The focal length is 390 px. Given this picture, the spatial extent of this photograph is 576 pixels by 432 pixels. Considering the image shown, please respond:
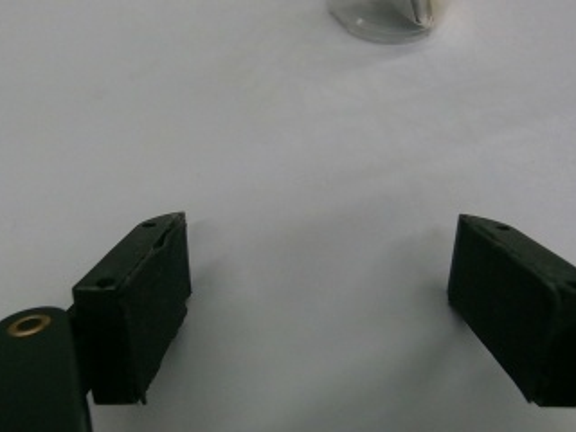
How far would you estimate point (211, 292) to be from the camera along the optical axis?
11.1 cm

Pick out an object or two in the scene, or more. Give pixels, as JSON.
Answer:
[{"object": "cup", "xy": [384, 18]}]

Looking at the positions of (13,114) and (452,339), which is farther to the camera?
(13,114)

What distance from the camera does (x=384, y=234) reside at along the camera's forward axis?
4.74 inches

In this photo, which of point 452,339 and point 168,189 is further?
point 168,189

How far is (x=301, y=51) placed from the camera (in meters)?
0.161

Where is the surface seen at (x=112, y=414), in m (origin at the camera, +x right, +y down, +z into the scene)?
(-0.042, 0.048, 0.093)

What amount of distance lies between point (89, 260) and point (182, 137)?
5.2 cm

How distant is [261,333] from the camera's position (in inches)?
4.15

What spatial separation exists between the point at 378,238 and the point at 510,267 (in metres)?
0.048

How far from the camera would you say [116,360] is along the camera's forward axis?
2.59 inches

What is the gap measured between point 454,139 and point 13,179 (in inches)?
6.00

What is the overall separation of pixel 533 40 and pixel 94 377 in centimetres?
19.8

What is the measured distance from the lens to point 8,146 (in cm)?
13.6

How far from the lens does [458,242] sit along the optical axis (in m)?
0.090

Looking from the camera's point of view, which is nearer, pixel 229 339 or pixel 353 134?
pixel 229 339

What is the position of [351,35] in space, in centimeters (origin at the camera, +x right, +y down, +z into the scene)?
(2.7, -7.7, 16.6)

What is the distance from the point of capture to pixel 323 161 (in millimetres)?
134
